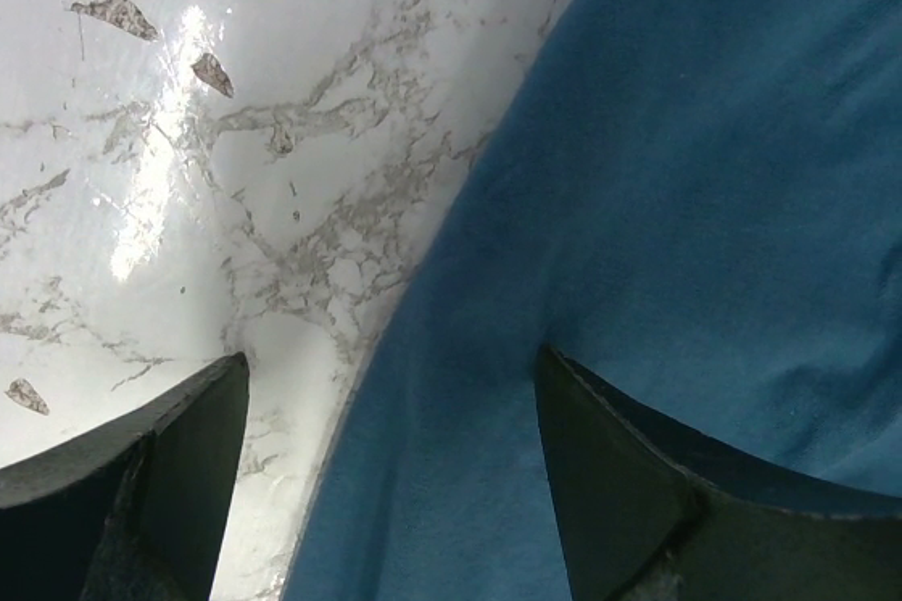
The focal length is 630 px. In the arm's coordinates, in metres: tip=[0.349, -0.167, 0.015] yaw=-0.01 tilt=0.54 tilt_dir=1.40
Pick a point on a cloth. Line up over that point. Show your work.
Cloth: at (678, 210)
Where the gripper would land: (387, 360)
Offset right in the image ≈ 0.066 m
Offset up in the image ≈ 0.037 m
Image right, in the arm's axes = (cos(yaw), sin(yaw)) = (cos(-0.01), sin(-0.01)) = (1.000, -0.010)
Image up, in the arm's axes = (-sin(yaw), cos(yaw)) = (0.010, 1.000)
Move = offset right × image right + offset up × image up = 0.066 × (1.000, -0.010) + 0.037 × (0.010, 1.000) = (0.066, 0.036) m
Target = tip + move = (0.349, -0.167) + (0.066, 0.036) = (0.415, -0.131) m
Length of the move = √(0.066² + 0.036²) = 0.075 m
Lined up before the move (within 0.02 m)? 0.075 ≥ 0.02, so no
